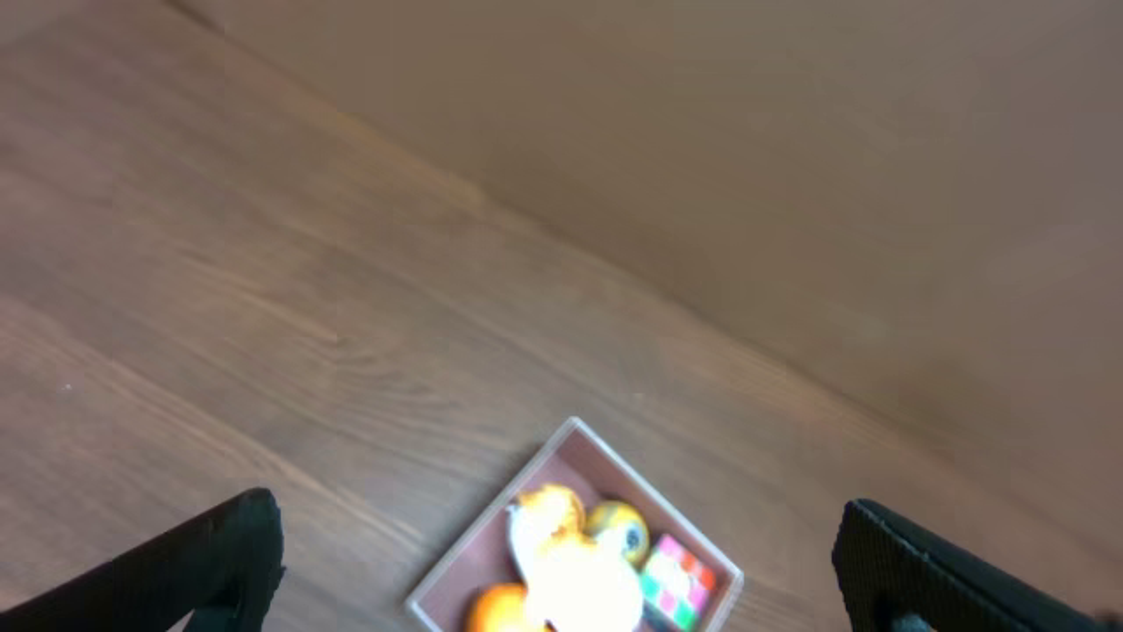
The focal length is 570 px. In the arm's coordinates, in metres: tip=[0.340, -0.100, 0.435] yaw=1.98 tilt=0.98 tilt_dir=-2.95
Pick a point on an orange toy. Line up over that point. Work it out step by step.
Orange toy: at (509, 594)
Spot straight below the gripper: (390, 598)
Gap right in the picture: about 0.088 m
Gap up in the picture: about 0.004 m
Picture right, in the arm's axes = (cos(yaw), sin(yaw)) = (cos(1.98), sin(1.98)) = (-0.398, 0.917)
Picture up, in the arm's axes = (-sin(yaw), cos(yaw)) = (-0.917, -0.398)
Move = gap right * picture right + gap up * picture up = 0.088 * (-0.398, 0.917) + 0.004 * (-0.917, -0.398) = (-0.039, 0.079) m
New position = tip + move = (0.340, -0.100) + (-0.039, 0.079) = (0.301, -0.021) m
Length of the move = sqrt((-0.039)^2 + 0.079^2) = 0.088 m
Lined up before the move (within 0.02 m)? 0.088 >= 0.02, so no
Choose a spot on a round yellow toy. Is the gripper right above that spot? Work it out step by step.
Round yellow toy: at (618, 527)
Spot straight below the gripper: (390, 598)
Gap right in the picture: about 0.179 m
Gap up in the picture: about 0.058 m
Picture right, in the arm's axes = (cos(yaw), sin(yaw)) = (cos(1.98), sin(1.98)) = (-0.398, 0.917)
Picture up, in the arm's axes = (-sin(yaw), cos(yaw)) = (-0.917, -0.398)
Move = gap right * picture right + gap up * picture up = 0.179 * (-0.398, 0.917) + 0.058 * (-0.917, -0.398) = (-0.124, 0.141) m
New position = tip + move = (0.340, -0.100) + (-0.124, 0.141) = (0.216, 0.041) m
Length of the move = sqrt((-0.124)^2 + 0.141^2) = 0.188 m
Lined up (within 0.02 m)? 0.188 >= 0.02, so no
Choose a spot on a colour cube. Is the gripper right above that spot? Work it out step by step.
Colour cube: at (676, 578)
Spot straight below the gripper: (390, 598)
Gap right in the picture: about 0.231 m
Gap up in the picture: about 0.019 m
Picture right, in the arm's axes = (cos(yaw), sin(yaw)) = (cos(1.98), sin(1.98)) = (-0.398, 0.917)
Picture up, in the arm's axes = (-sin(yaw), cos(yaw)) = (-0.917, -0.398)
Move = gap right * picture right + gap up * picture up = 0.231 * (-0.398, 0.917) + 0.019 * (-0.917, -0.398) = (-0.109, 0.204) m
New position = tip + move = (0.340, -0.100) + (-0.109, 0.204) = (0.231, 0.104) m
Length of the move = sqrt((-0.109)^2 + 0.204^2) = 0.231 m
Lined up (within 0.02 m)? 0.231 >= 0.02, so no
